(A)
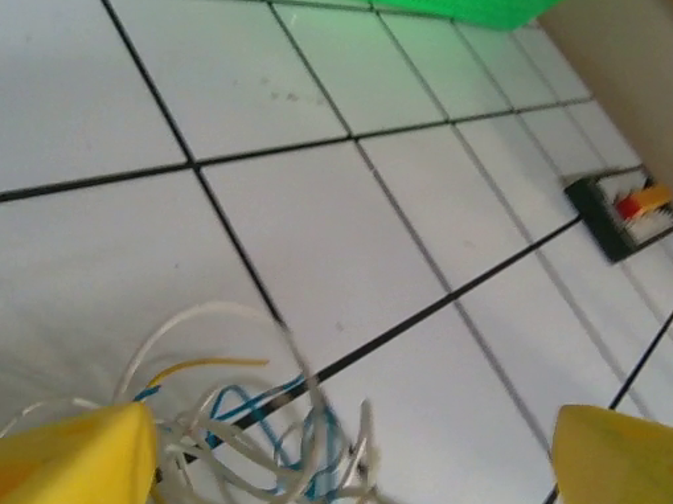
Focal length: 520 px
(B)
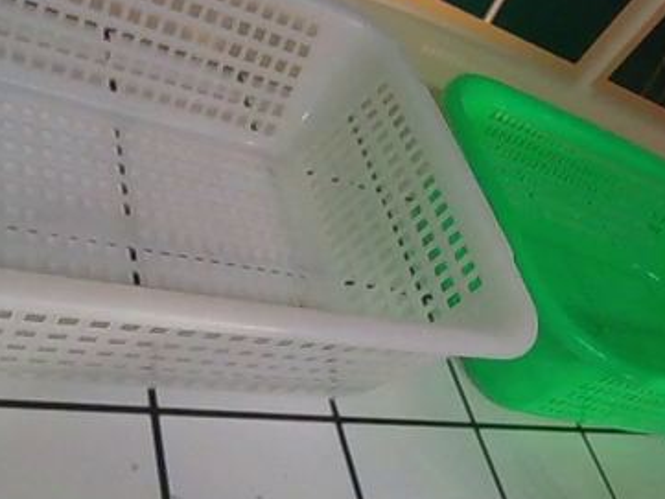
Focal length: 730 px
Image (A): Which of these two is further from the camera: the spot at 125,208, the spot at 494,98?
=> spot at 494,98
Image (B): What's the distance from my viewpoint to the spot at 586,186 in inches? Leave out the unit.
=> 24.5
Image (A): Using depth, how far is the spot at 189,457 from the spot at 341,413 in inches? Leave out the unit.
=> 2.4
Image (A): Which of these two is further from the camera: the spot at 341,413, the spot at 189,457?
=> spot at 341,413
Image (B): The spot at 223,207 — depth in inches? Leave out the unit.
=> 17.3
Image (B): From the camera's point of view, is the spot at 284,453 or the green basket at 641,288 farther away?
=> green basket at 641,288
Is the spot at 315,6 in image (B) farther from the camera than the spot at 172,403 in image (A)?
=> Yes.
